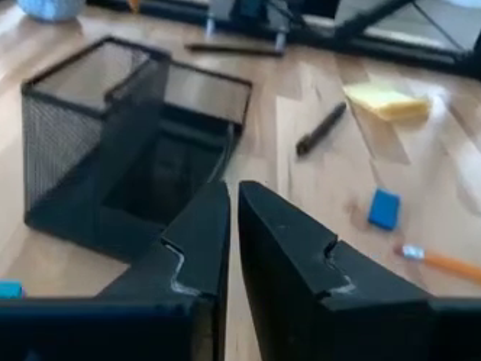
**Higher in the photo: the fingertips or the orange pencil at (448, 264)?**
The fingertips are higher in the photo.

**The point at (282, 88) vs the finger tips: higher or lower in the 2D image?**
In the 2D image, the point at (282, 88) appears higher than the finger tips.

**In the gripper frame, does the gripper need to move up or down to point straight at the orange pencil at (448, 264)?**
In the gripper frame, the vertical direction toward the orange pencil at (448, 264) is down.

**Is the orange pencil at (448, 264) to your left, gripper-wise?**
no

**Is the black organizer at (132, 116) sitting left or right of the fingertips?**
From what I can see, left.

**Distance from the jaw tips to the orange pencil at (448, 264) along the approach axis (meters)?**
About 0.188 meters along the axis.

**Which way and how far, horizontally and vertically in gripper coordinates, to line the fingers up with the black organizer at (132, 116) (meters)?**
The gripper should go 0.054 meters to the left and 0.044 meters down.

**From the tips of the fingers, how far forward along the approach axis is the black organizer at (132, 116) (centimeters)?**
19.0 centimeters more.

